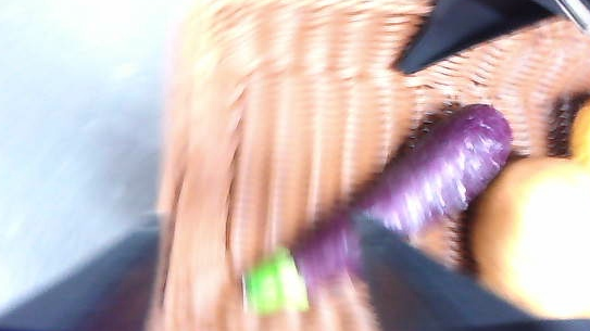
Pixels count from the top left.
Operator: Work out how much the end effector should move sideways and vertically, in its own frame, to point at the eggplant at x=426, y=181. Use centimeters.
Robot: To center the eggplant at x=426, y=181 on the tool axis, the gripper moves 9 centimeters right and 5 centimeters down.
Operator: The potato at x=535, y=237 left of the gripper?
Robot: nope
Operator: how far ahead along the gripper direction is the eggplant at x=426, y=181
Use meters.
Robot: The remaining forward travel before the fingers are even with the eggplant at x=426, y=181 is 0.12 meters.
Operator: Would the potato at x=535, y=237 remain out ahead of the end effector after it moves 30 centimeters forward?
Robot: nope
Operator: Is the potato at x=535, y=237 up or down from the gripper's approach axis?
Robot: In gripper coordinates, the vertical direction toward the potato at x=535, y=237 is down.
